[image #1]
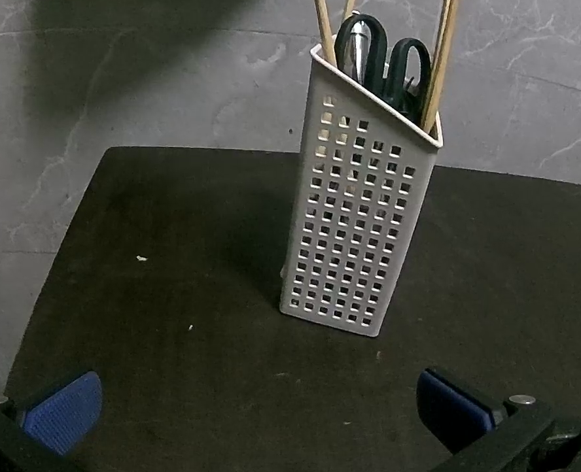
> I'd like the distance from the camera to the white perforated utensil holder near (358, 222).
0.278 m
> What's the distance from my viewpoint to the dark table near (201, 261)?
0.363 m
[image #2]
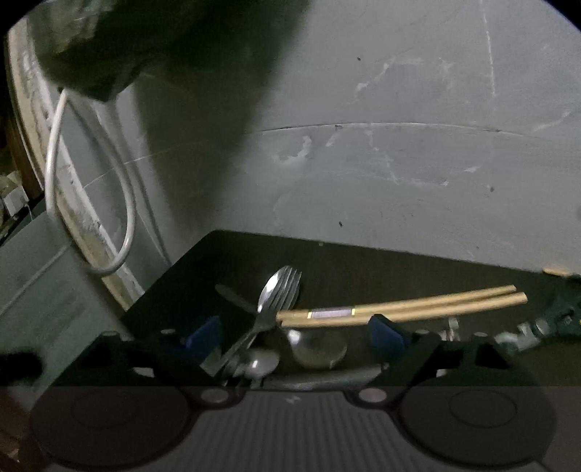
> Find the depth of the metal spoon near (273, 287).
0.260 m
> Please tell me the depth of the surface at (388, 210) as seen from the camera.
0.264 m
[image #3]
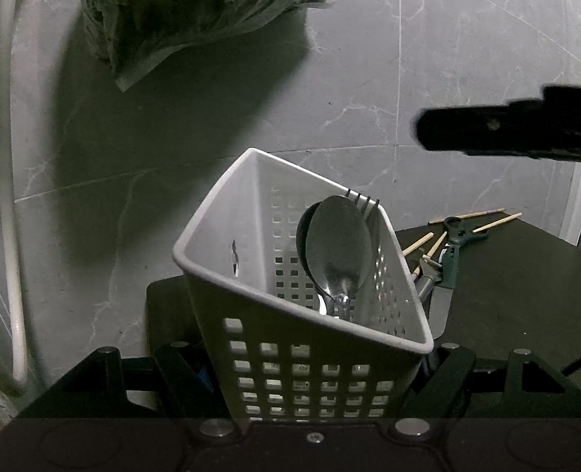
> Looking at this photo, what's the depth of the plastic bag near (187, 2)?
0.181 m
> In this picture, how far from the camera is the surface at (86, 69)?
0.274 m
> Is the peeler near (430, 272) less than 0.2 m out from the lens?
no
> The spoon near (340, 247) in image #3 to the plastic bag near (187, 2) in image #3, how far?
0.196 m
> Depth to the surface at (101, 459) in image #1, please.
0.210 m
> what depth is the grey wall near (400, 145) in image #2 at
0.216 m
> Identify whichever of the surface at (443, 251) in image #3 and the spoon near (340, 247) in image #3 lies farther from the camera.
the surface at (443, 251) in image #3
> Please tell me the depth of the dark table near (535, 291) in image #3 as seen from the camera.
0.337 m
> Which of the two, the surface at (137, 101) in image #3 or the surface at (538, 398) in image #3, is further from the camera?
the surface at (137, 101) in image #3
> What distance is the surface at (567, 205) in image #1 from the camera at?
0.568 m
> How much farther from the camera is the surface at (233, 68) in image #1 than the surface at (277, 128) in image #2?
0.257 m
